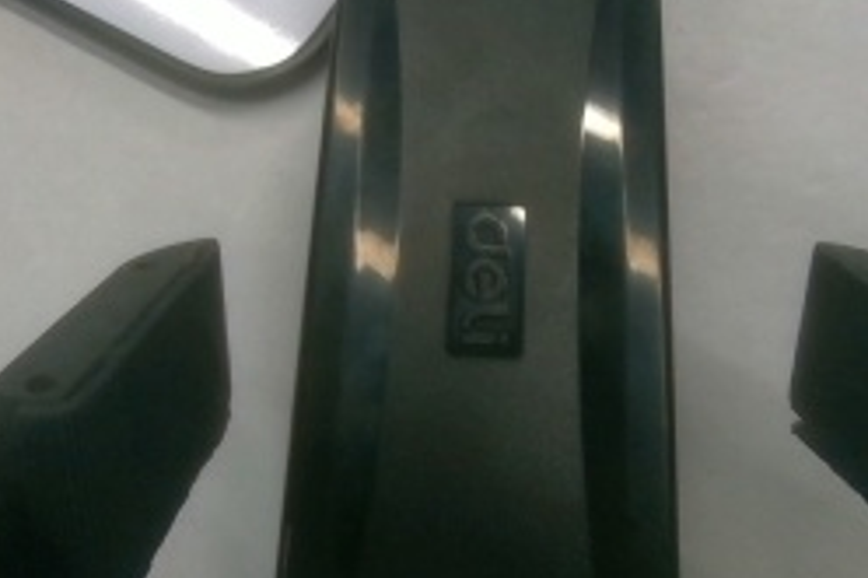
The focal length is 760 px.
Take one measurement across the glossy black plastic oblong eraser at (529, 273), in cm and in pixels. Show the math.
Physical size ≈ 5.0 cm
Edge pixels: (309, 273), (666, 273)
Apparent size = 666 - 309 = 357 px
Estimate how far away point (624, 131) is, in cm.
11.0
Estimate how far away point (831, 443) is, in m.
0.089
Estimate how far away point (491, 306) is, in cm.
10.4
